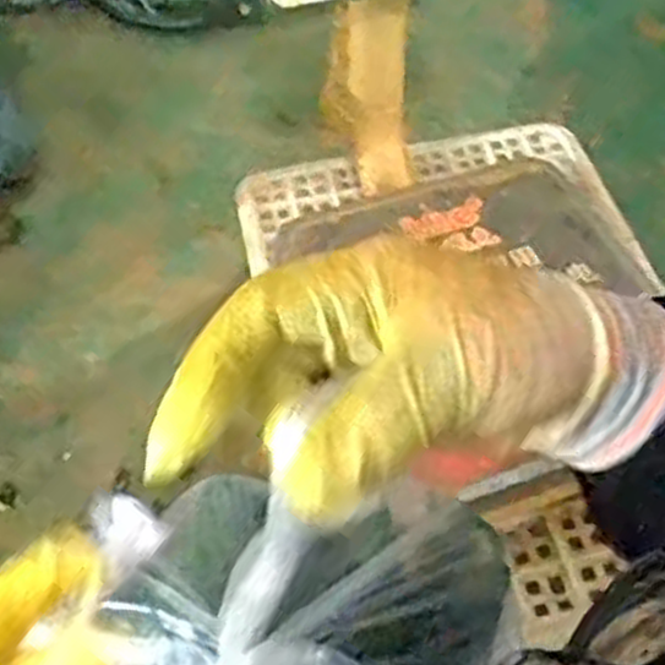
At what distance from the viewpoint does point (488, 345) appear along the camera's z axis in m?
0.274

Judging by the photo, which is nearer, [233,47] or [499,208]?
[499,208]

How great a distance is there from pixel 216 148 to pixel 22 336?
0.477 m

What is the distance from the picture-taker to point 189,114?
1592 mm

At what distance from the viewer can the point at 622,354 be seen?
1.006 feet

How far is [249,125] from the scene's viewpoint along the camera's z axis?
1.472 meters

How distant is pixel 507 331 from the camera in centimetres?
27.8

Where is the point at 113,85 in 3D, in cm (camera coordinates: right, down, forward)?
(-36.7, -41.9, 161.2)

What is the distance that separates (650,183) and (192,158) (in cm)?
71.7

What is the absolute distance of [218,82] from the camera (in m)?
1.573

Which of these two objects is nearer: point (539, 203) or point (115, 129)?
point (539, 203)

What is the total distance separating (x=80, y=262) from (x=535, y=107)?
786 millimetres

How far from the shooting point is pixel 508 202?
89.2 cm

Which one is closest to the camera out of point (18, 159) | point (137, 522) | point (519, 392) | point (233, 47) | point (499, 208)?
point (519, 392)

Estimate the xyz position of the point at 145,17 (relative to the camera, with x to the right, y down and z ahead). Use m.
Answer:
(-0.307, -0.519, 1.562)

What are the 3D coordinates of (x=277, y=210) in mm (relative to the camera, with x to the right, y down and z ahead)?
(-59, -136, 1048)

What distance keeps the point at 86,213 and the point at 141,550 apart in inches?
40.68

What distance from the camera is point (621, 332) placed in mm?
308

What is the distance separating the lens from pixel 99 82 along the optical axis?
1.608m

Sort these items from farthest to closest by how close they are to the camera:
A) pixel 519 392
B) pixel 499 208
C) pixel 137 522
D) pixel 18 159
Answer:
pixel 18 159, pixel 499 208, pixel 137 522, pixel 519 392

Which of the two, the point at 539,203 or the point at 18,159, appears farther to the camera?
the point at 18,159

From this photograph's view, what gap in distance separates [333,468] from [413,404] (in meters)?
0.028

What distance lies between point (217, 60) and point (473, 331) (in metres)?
1.385
